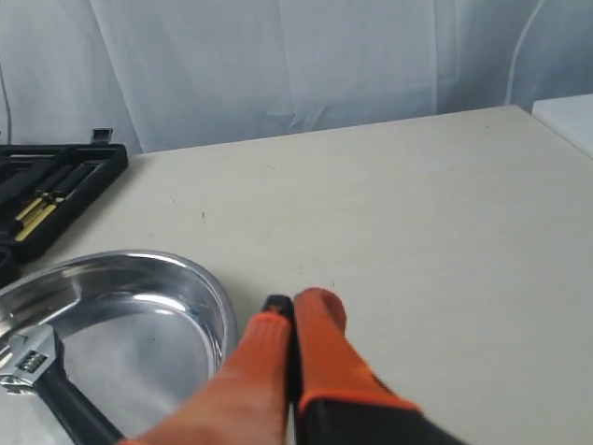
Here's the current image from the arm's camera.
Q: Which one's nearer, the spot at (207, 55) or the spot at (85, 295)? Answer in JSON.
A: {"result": "spot at (85, 295)"}
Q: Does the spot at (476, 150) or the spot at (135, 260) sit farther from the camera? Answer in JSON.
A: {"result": "spot at (476, 150)"}
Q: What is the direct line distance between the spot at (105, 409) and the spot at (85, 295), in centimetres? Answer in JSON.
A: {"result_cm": 11.8}
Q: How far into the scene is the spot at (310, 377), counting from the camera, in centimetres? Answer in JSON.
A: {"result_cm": 8.0}
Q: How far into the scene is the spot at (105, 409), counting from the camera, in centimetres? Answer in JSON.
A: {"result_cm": 32.4}
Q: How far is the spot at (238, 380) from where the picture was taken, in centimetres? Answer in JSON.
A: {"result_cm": 7.8}
